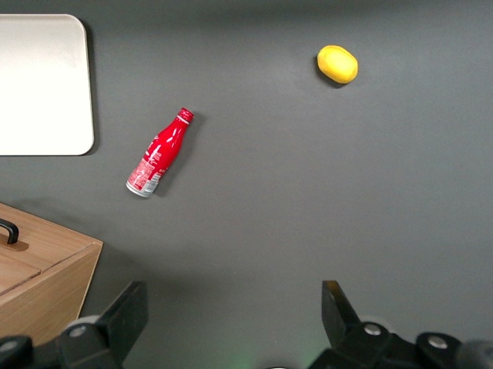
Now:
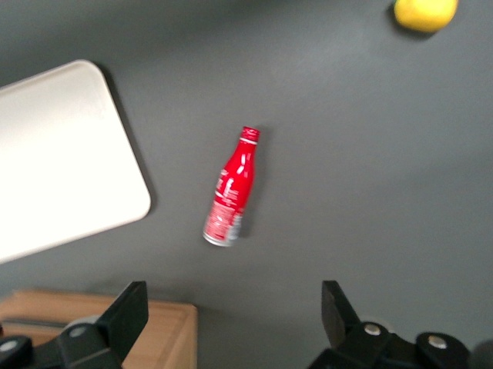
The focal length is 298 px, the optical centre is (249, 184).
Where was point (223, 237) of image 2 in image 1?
[140, 188]
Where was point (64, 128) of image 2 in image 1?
[39, 63]
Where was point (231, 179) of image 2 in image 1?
[160, 144]
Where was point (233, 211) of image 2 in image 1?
[153, 168]
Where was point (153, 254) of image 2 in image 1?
[81, 188]
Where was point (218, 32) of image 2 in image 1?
[186, 31]
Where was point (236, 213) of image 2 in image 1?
[157, 172]
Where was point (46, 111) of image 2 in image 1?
[28, 43]
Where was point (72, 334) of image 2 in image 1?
on the gripper
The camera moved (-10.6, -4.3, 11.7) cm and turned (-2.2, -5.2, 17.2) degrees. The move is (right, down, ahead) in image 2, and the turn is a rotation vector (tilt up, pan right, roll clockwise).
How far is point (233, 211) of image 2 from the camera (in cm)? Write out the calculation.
Match in image 1: (153, 168)
Lens distortion: small
Without the rotation = (153, 168) rotated by (2.2, 5.2, -17.2) degrees = (180, 182)
Disparity in x = 180 − 233 = -53 px
Pixels from centre = 180 − 249 = -69 px
Depth = (focal length × move right − pixels from centre × move ahead) ÷ disparity = (298 × (-10.6) − (-69) × 11.7) ÷ (-53) = (-3158.8 − (-807.3)) ÷ (-53) = -2351.5 ÷ (-53) = 44.4 cm
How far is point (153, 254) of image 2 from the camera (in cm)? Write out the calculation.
Match in image 1: (81, 188)
Lens distortion: small
Without the rotation = (81, 188) rotated by (2.2, 5.2, -17.2) degrees = (122, 220)
Disparity in y = 220 − 254 = -34 px
Pixels from centre = 220 − 184 = 36 px
Depth = (focal length × move down − pixels from centre × move ahead) ÷ disparity = (298 × (-4.3) − 36 × 11.7) ÷ (-34) = (-1281.4 − 421.2) ÷ (-34) = -1702.6 ÷ (-34) = 50.1 cm
